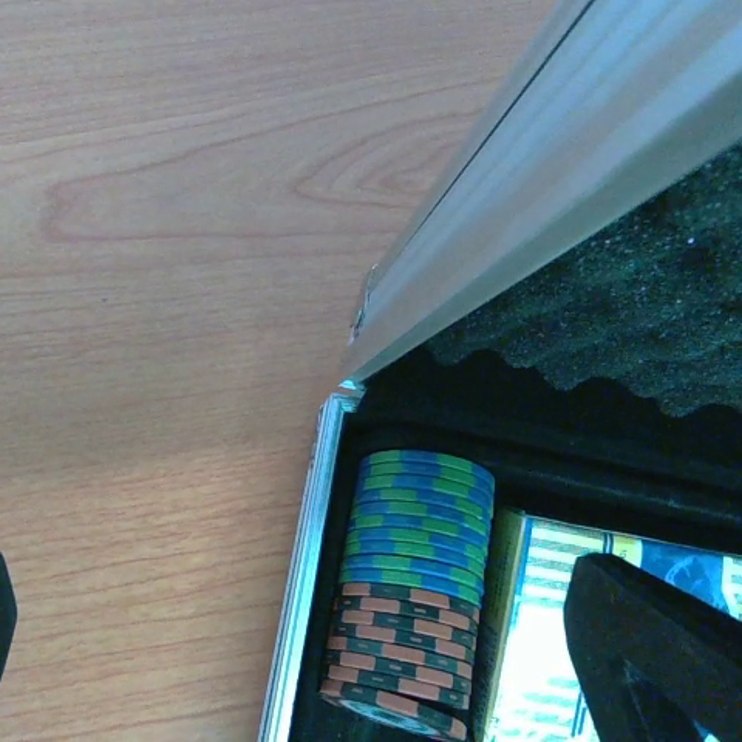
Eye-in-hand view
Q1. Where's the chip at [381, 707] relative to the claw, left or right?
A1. right

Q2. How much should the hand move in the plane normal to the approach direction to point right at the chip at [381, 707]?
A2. right 2.3 centimetres, down 6.4 centimetres

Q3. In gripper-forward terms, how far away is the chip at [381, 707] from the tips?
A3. 2.7 centimetres

